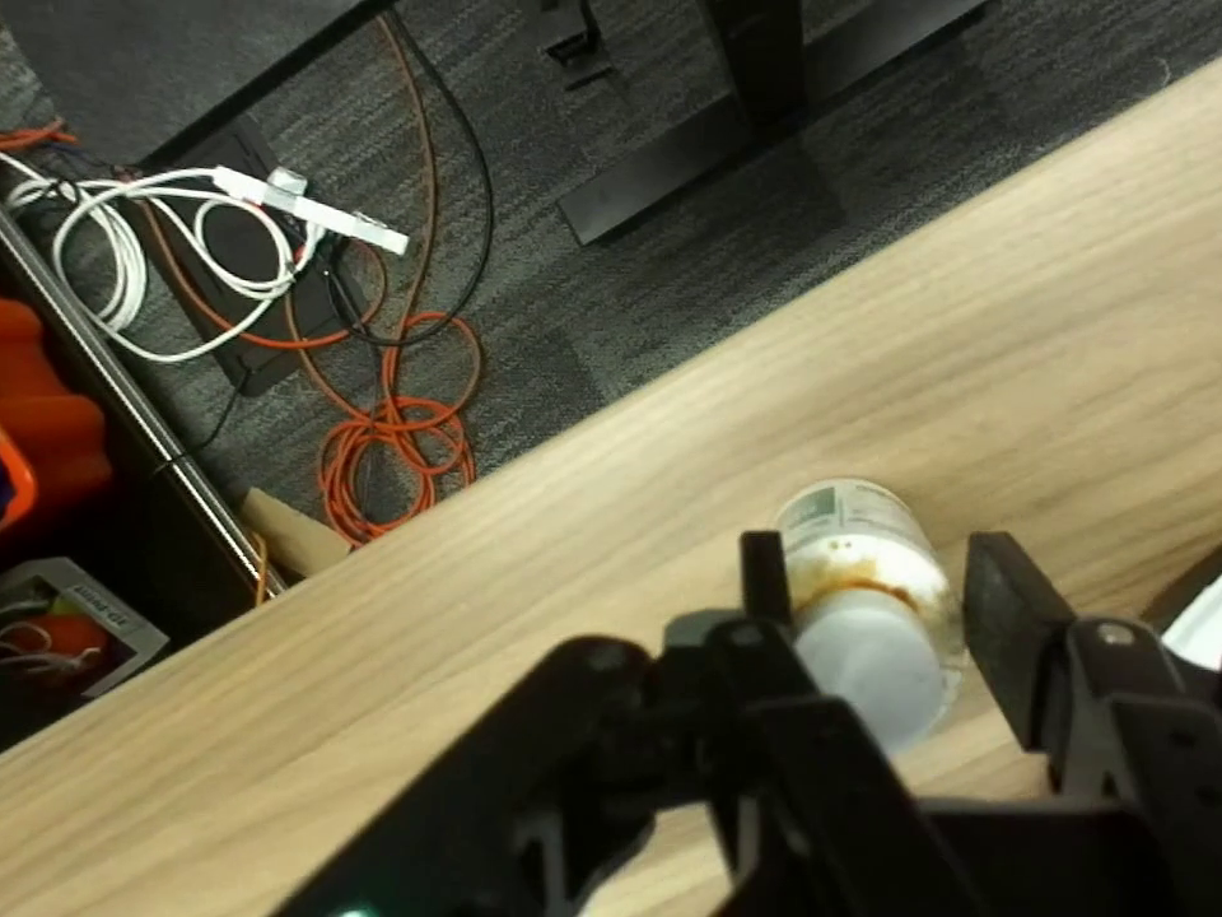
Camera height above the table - 243 millimetres
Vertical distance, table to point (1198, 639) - 22 millimetres
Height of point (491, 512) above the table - 0 millimetres
